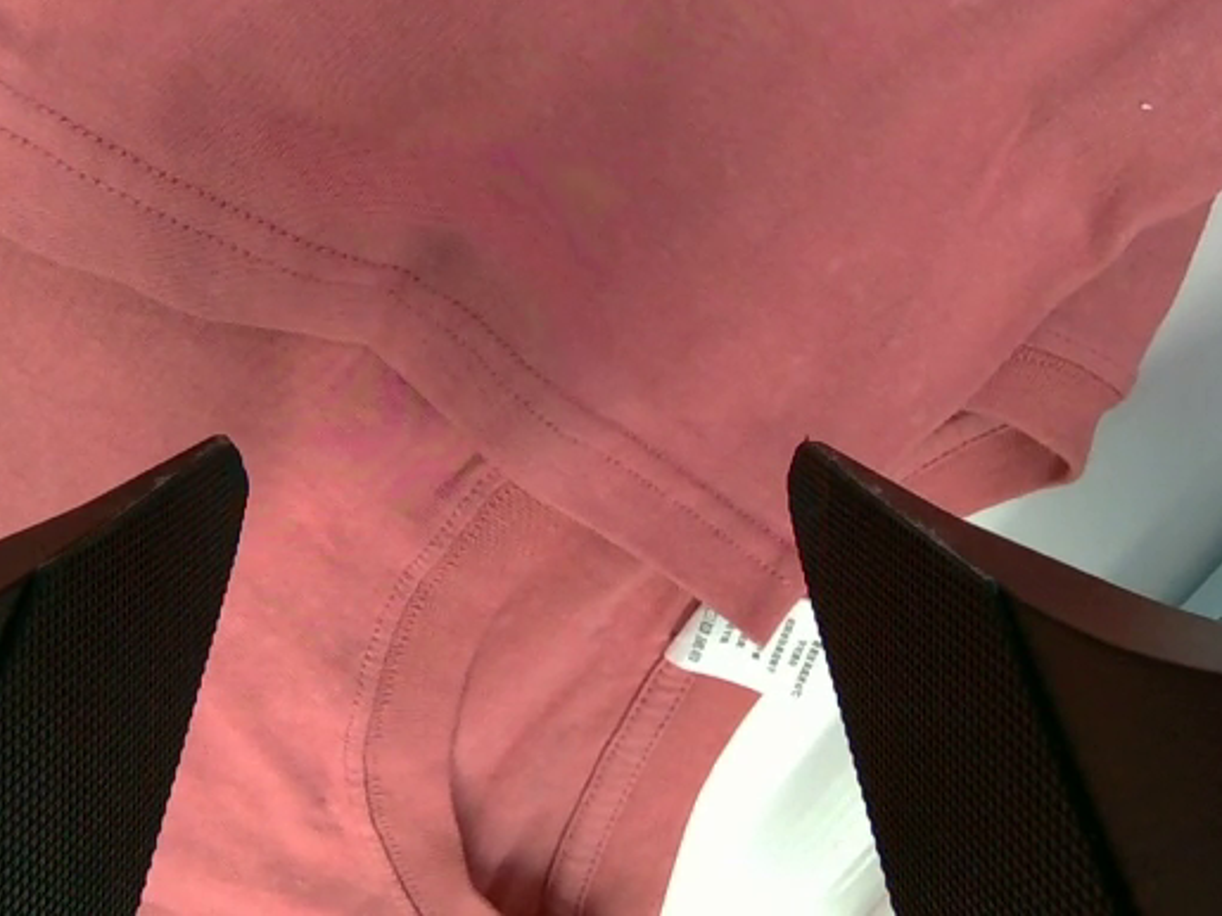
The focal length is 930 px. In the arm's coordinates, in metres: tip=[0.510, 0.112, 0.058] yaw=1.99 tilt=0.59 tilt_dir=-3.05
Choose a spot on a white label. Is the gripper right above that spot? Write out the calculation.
White label: pixel (786, 665)
Going straight down, the gripper lands at: (478, 387)
Gap right in the picture ~ 0.073 m
Gap up in the picture ~ -0.075 m
Picture right, in the arm's axes = (cos(yaw), sin(yaw)) = (cos(1.99), sin(1.99)) = (-0.407, 0.913)
Picture up, in the arm's axes = (-sin(yaw), cos(yaw)) = (-0.913, -0.407)
Move = gap right * picture right + gap up * picture up = 0.073 * (-0.407, 0.913) + (-0.075) * (-0.913, -0.407) = (0.039, 0.097) m
New position = tip + move = (0.510, 0.112) + (0.039, 0.097) = (0.549, 0.209) m
Length of the move = sqrt(0.039**2 + 0.097**2) = 0.105 m
Lined up (within 0.02 m)? 0.105 >= 0.02, so no
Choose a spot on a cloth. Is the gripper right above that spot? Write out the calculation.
Cloth: pixel (485, 150)
Going straight down, the gripper lands at: (478, 387)
Gap right in the picture ~ 0.001 m
Gap up in the picture ~ 0.044 m
Picture right, in the arm's axes = (cos(yaw), sin(yaw)) = (cos(1.99), sin(1.99)) = (-0.407, 0.913)
Picture up, in the arm's axes = (-sin(yaw), cos(yaw)) = (-0.913, -0.407)
Move = gap right * picture right + gap up * picture up = 0.001 * (-0.407, 0.913) + 0.044 * (-0.913, -0.407) = (-0.041, -0.017) m
New position = tip + move = (0.510, 0.112) + (-0.041, -0.017) = (0.469, 0.095) m
Length of the move = sqrt((-0.041)**2 + (-0.017)**2) = 0.044 m
Lined up (within 0.02 m)? 0.044 >= 0.02, so no
